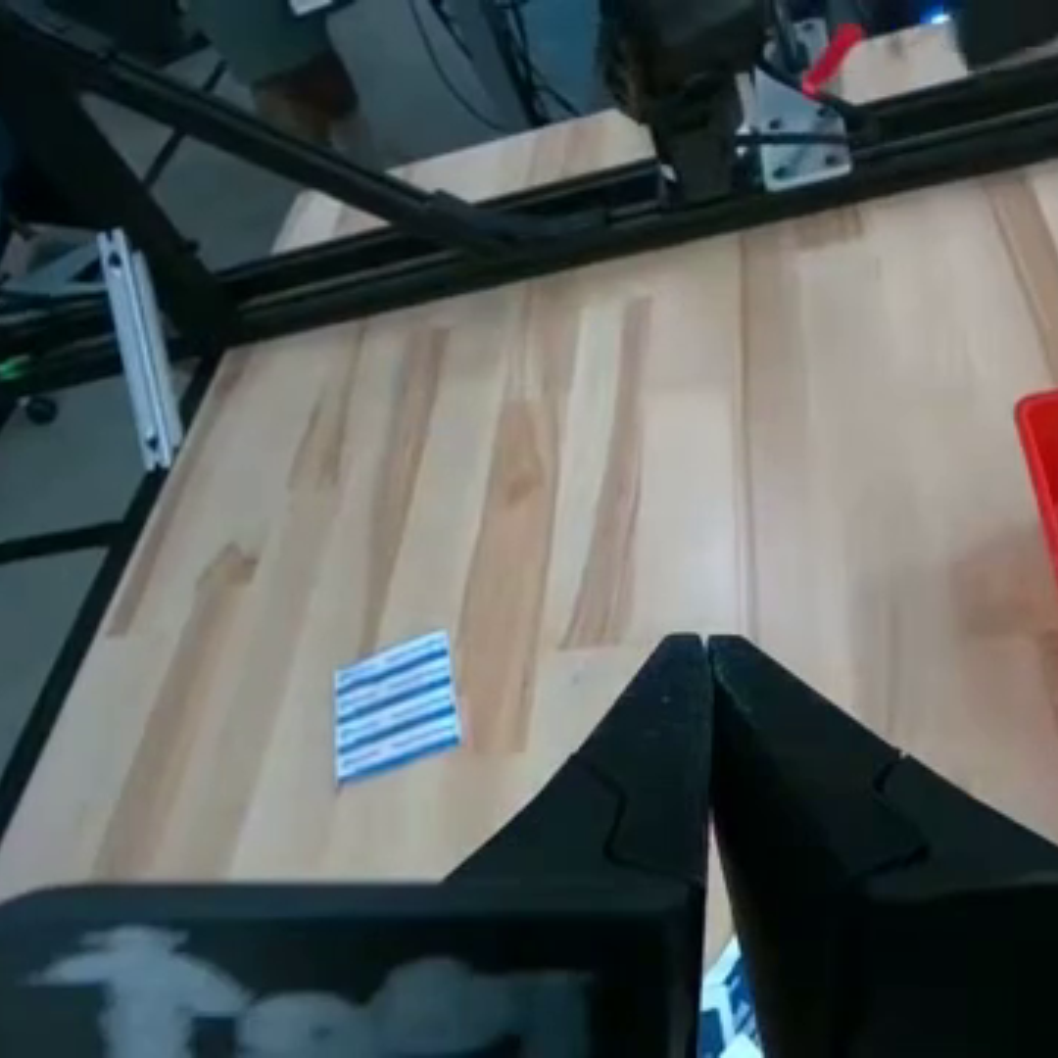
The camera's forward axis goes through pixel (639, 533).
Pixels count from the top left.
- Please provide the camera-relative position of the striped white-and-blue packet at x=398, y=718 as an (x, y, z) triple in centimetres, using the convention x right, y down, z forward.
= (-10.5, 9.0, 43.8)
